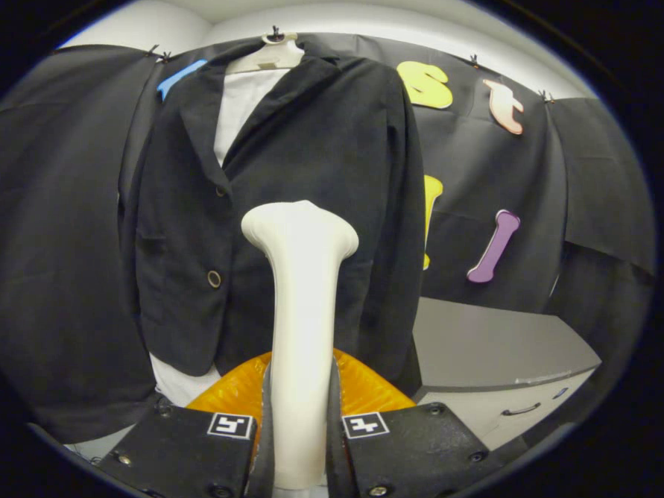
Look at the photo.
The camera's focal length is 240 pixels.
Could you estimate how far the white shirt seen at [238, 107] is from the camera? I need it in millimetres. A rough figure will do.
Close to 261 mm.
What's the depth to the black jacket seen at [297, 141]? I need it in millimetres. A rough figure will do.
Approximately 258 mm.
Camera distance of the grey cabinet seen at [491, 342]? I need it in millimetres. A rough figure will do.
Looks like 310 mm.
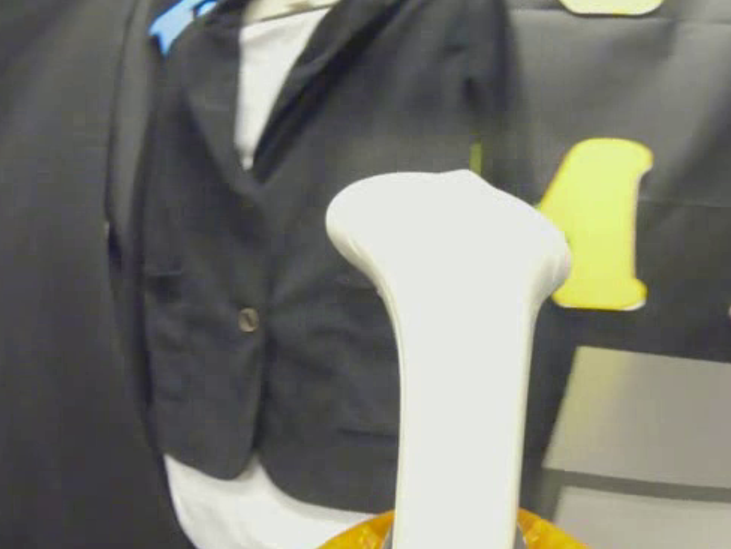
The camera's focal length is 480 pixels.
Could you estimate how far the white garment steamer seen at [453, 405] is from the camera? I need it in millimetres. A rough figure will do.
Close to 118 mm.
What's the depth to the dark jacket seen at [303, 240]? I need it in millimetres. A rough figure will do.
Approximately 420 mm.
Camera distance of the white shirt seen at [265, 83]? I need it in millimetres. A rough figure will do.
Looks like 446 mm.
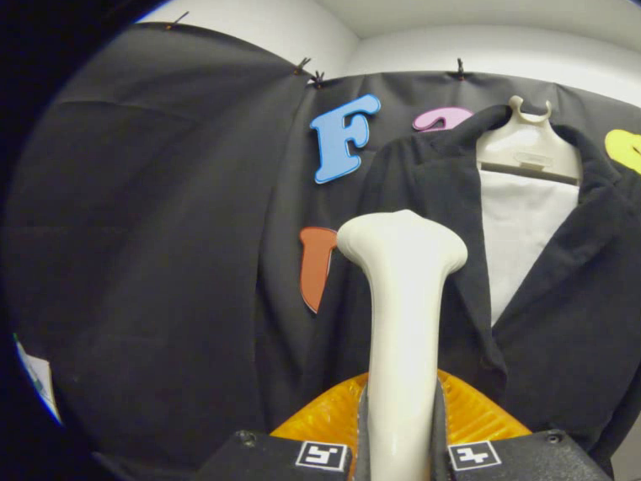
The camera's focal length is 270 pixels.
Could you estimate how far the cream garment steamer seen at [403, 328] is from the camera? I need it in millimetres. A rough figure will do.
Close to 111 mm.
What's the depth to the black jacket seen at [574, 294]? I need it in millimetres. A rough figure will do.
Approximately 164 mm.
Camera distance of the surface at [508, 173]? I need it in millimetres. A rough figure will do.
Looks like 239 mm.
